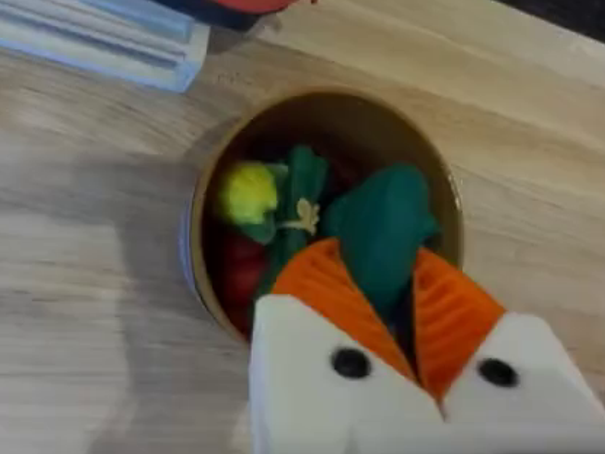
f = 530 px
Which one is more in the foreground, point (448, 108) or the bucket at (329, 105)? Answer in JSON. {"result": "bucket at (329, 105)"}
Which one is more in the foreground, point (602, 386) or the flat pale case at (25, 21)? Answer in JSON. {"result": "flat pale case at (25, 21)"}
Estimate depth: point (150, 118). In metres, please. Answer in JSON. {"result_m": 0.31}
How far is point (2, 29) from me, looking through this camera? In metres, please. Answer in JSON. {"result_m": 0.27}
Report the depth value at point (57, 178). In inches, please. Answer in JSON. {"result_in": 11}
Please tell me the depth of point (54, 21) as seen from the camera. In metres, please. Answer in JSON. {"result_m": 0.27}
